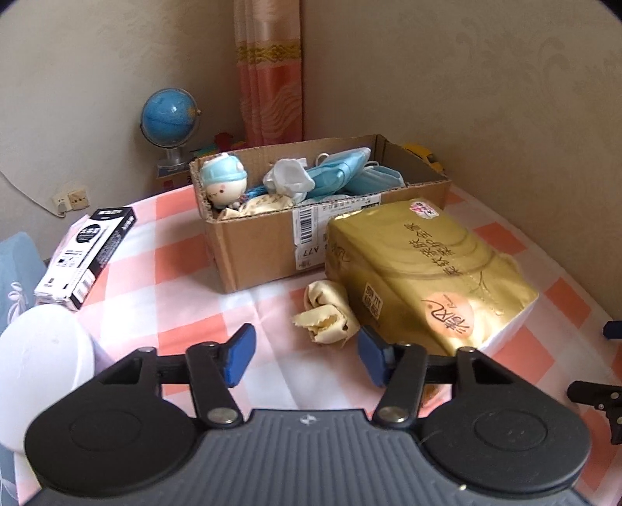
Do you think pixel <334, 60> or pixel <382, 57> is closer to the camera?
Pixel <382, 57>.
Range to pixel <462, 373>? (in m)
Approximately 0.075 m.
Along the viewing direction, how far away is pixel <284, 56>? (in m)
Approximately 0.641 m.
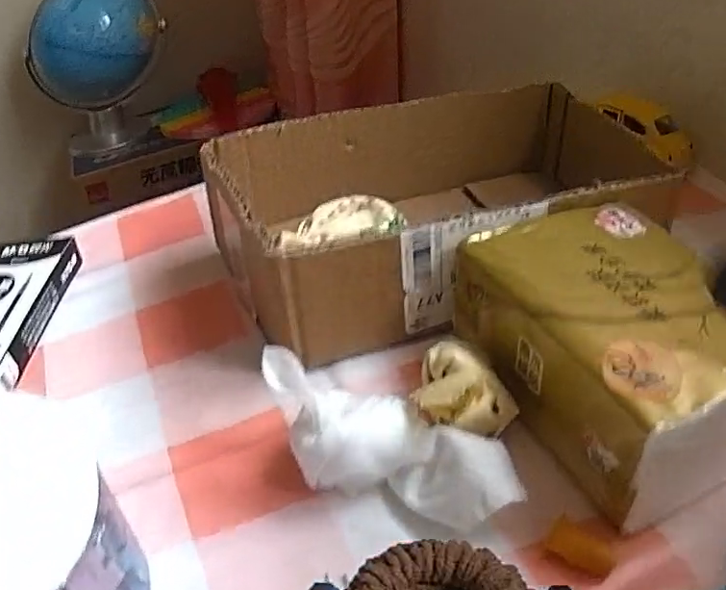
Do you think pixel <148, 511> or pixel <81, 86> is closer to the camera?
Pixel <148, 511>.
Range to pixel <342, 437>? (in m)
Approximately 0.260 m.
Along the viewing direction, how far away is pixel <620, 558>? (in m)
Approximately 0.241 m.
